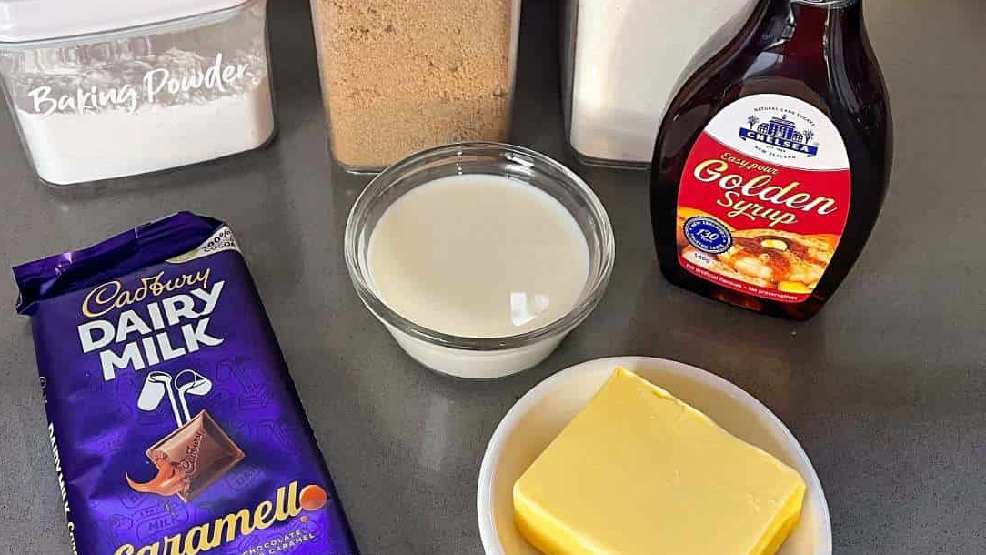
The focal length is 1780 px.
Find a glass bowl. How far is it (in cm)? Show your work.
Position in the image: (489, 165)
Edge pixels: (346, 261), (614, 247)
Size in pixels = √((614 - 346)² + (261 - 247)²) = 268 px
True size ≈ 10.5 cm
Distance from the camera = focal length × true size / size in pixels = 1780 × 10.5 / 268 = 69.7 cm
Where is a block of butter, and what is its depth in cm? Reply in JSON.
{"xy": [658, 509], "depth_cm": 60.2}
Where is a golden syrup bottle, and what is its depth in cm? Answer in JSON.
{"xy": [785, 118], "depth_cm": 64.1}
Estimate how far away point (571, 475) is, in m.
0.608
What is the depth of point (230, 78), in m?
0.733
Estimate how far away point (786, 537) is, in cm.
61.5
